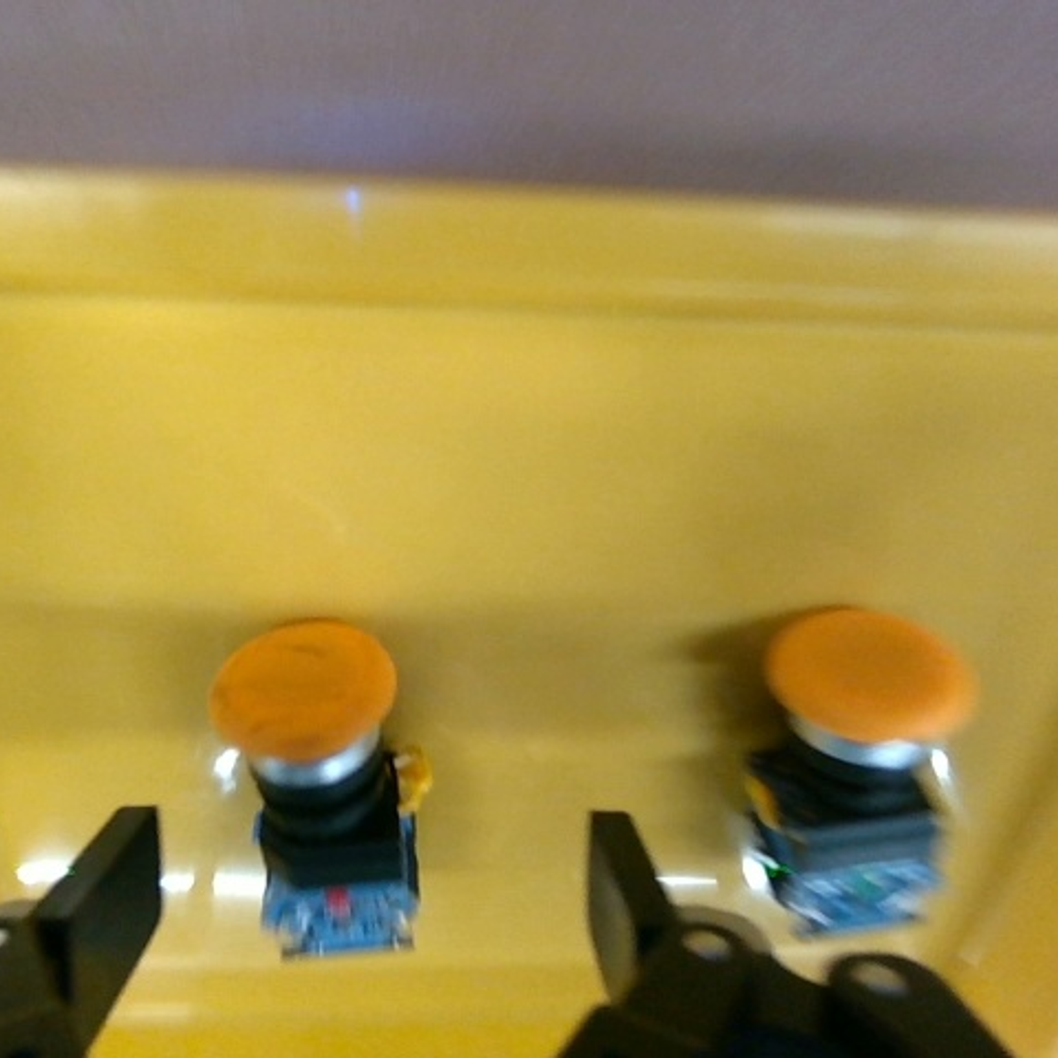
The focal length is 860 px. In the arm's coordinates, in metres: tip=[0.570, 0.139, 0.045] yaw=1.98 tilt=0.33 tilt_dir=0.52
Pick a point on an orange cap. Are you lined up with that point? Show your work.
Orange cap: pixel (305, 688)
Going straight down, the gripper lands at: (384, 758)
Error right in the image ≈ -0.016 m
Error up in the image ≈ 0.015 m
Image right, in the arm's axes = (cos(yaw), sin(yaw)) = (cos(1.98), sin(1.98)) = (-0.398, 0.917)
Image up, in the arm's axes = (-sin(yaw), cos(yaw)) = (-0.917, -0.398)
Move = error right × image right + error up × image up = -0.016 × (-0.398, 0.917) + 0.015 × (-0.917, -0.398) = (-0.007, -0.021) m
New position = tip + move = (0.570, 0.139) + (-0.007, -0.021) = (0.563, 0.118) m
Length of the move = √((-0.007)² + (-0.021)²) = 0.022 m
Lined up (within 0.02 m)? 0.022 ≥ 0.02, so no
